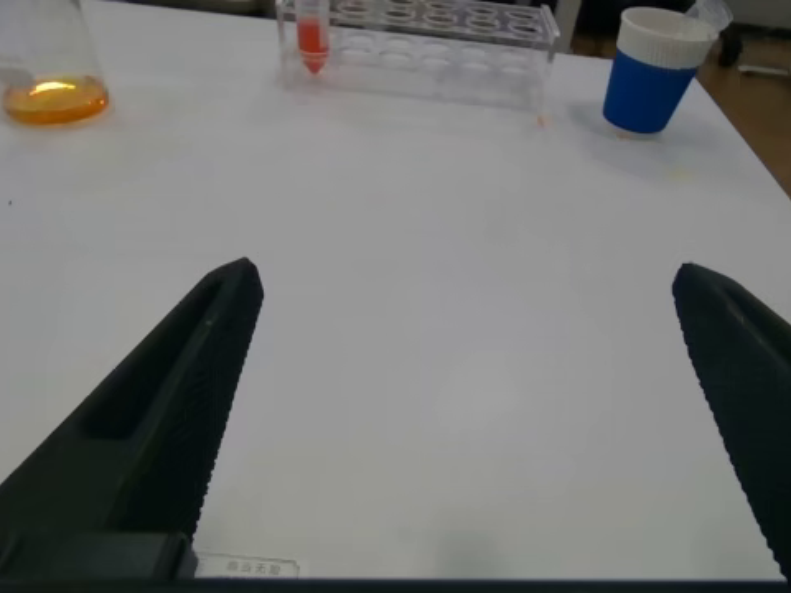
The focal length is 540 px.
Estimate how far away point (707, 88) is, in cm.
249.8
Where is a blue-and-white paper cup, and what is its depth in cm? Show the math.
Position in the image: (668, 40)
Opposite edges: (614, 63), (691, 79)
Size in the image = √((691 − 614)² + (79 − 63)²) = 79 px
True size ≈ 6.4 cm
Depth = focal length × true size / size in the image = 540 × 6.4 / 79 = 43.7 cm
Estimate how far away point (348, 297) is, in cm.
30.9
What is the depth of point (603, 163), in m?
0.445
